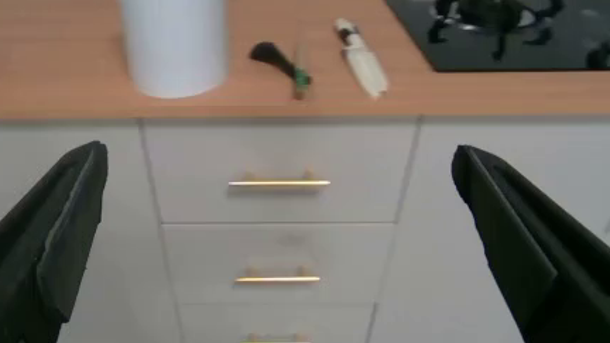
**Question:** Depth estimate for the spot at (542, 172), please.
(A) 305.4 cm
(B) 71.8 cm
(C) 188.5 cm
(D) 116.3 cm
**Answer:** (B) 71.8 cm

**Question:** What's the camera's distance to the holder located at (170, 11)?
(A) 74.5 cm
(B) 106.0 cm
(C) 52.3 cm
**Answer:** (C) 52.3 cm

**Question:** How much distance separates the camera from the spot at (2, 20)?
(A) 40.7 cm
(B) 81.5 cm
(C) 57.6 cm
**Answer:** (B) 81.5 cm

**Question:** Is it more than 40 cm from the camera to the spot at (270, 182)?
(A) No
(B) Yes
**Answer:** (B) Yes

